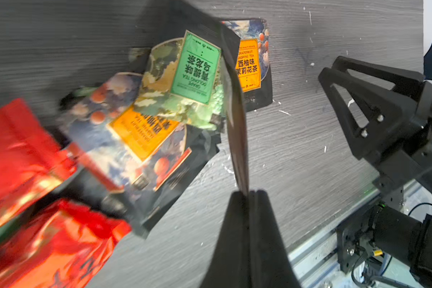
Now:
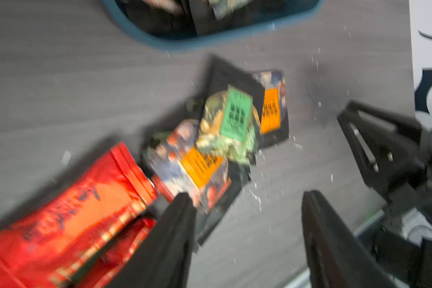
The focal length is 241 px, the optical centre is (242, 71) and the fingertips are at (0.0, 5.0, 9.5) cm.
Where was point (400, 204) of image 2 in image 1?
[394, 176]
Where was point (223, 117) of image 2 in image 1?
[177, 70]
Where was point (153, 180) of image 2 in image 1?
[70, 149]
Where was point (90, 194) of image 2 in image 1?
out of view
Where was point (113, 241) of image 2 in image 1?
[12, 230]
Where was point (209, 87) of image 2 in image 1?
[160, 32]
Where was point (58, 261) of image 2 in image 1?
out of view
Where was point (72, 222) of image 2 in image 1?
out of view
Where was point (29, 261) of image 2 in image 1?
out of view
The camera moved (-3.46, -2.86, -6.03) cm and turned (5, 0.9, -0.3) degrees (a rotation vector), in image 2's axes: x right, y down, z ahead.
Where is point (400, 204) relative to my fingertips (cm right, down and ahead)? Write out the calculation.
In image 1: (394, 176)
Lens distortion: small
Without the rotation = (394, 176) rotated by (-5, -0.9, 0.3) degrees = (395, 202)
Parallax in x = 395 − 400 = -5 px, too small to triangulate
Depth by eye ≈ 23.0 cm
Right of the camera ≈ 15.1 cm
Down from the camera ≈ 11.9 cm
From the fingertips = (right, down, depth) − fingertips = (15.1, 11.9, 23.0) − (0.0, 5.0, 9.5) = (15.1, 6.9, 13.5) cm
Between the fingers? no
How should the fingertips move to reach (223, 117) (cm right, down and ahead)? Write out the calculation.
In image 1: (177, 70)
Lens distortion: small
Without the rotation = (177, 70) rotated by (-5, -0.9, 0.3) degrees = (173, 91)
Parallax in x = 173 − 223 = -50 px
Pixels from centre = 173 − 242 = -69 px
Depth = (focal length × move right − pixels from centre × move ahead) / parallax = (241 × (-3.46) − (-69) × (-6.03)) / (-50) = (-833.86 − 416.07) / (-50) = -1249.93 / (-50) = 25.0 cm
Right of the camera ≈ -2.0 cm
Down from the camera ≈ 4.5 cm
From the fingertips = (right, down, depth) − fingertips = (-2.0, 4.5, 25.0) − (0.0, 5.0, 9.5) = (-2.0, -0.5, 15.5) cm
Between the fingers? no
